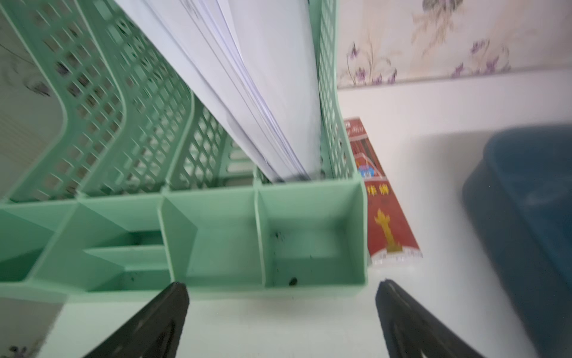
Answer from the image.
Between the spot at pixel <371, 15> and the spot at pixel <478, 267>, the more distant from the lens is the spot at pixel <371, 15>.
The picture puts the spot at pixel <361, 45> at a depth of 14.4 inches.
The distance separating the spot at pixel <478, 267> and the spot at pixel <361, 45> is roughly 13.9 inches.
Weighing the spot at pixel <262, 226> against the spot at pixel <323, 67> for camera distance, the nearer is the spot at pixel <262, 226>.
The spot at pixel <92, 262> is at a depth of 7.3 inches.
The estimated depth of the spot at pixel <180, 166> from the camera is 7.7 inches.
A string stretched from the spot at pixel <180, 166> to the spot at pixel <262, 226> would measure 3.9 inches.
